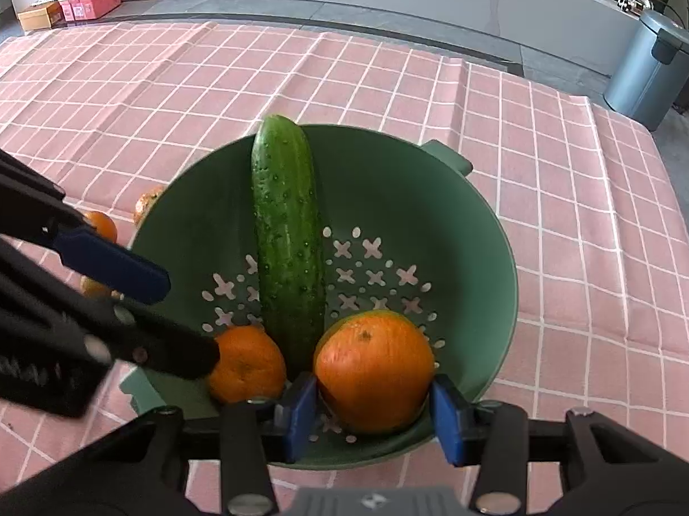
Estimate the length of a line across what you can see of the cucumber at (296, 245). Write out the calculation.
Real size ≈ 3.5 cm
Edges: (257, 249), (321, 244)
Apparent size = √((321 - 257)² + (249 - 244)²) = 64 px
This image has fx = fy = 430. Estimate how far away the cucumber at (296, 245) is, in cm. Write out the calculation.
Distance = focal length · real size / apparent size = 430 · 3.5 / 64 = 23.5 cm
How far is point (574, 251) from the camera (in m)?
0.323
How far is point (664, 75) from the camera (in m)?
1.017
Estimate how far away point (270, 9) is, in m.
1.374
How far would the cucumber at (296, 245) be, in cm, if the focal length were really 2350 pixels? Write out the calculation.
Distance = focal length · real size / apparent size = 2350 · 3.5 / 64 = 128.5 cm
